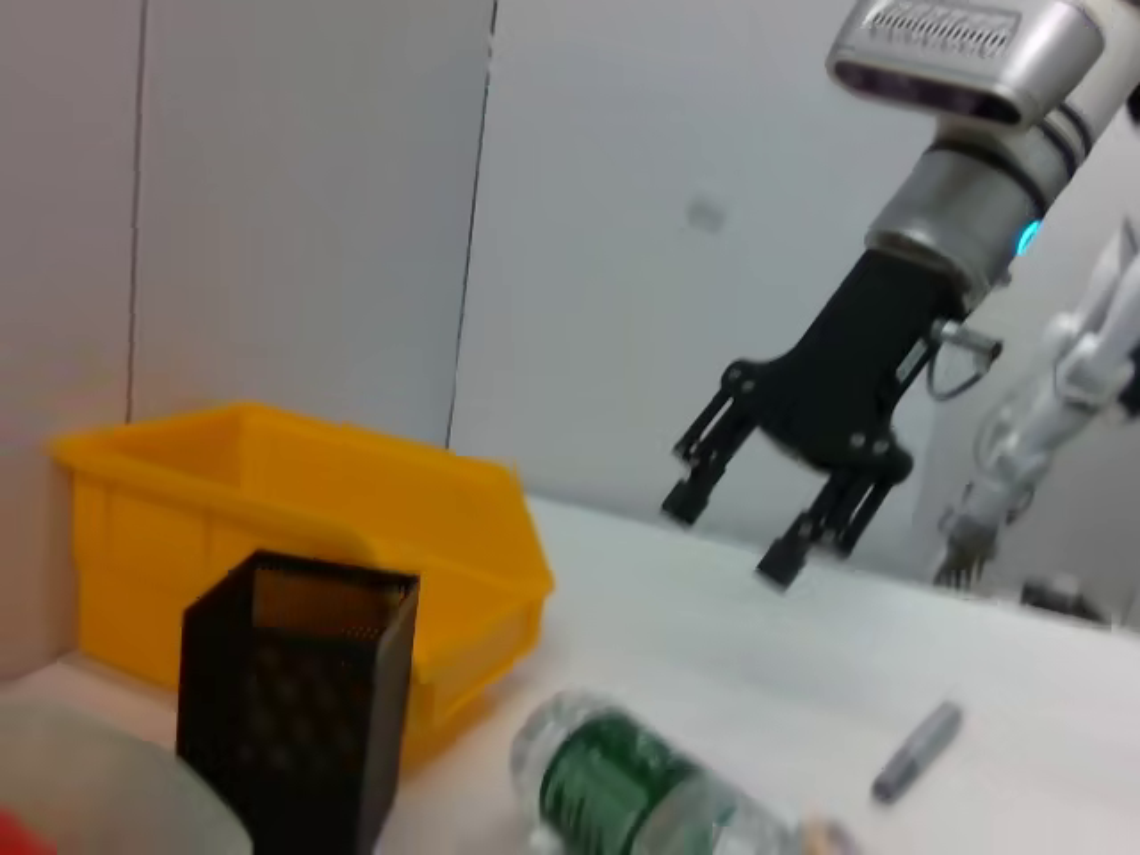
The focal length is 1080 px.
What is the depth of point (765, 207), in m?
0.873
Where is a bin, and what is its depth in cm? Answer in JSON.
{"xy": [180, 497], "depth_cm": 50.9}
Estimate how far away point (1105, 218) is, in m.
2.322
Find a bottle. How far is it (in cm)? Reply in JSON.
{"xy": [599, 782], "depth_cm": 39.6}
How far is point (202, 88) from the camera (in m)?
0.592
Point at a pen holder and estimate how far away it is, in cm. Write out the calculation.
Position in the image: (298, 642)
Edge pixels: (180, 695), (403, 716)
Size in the image = sqrt((403 - 180)^2 + (716 - 695)^2) = 224 px
Real size ≈ 8.6 cm
Depth = focal length * real size / size in the image = 1080 * 8.6 / 224 = 41.5 cm
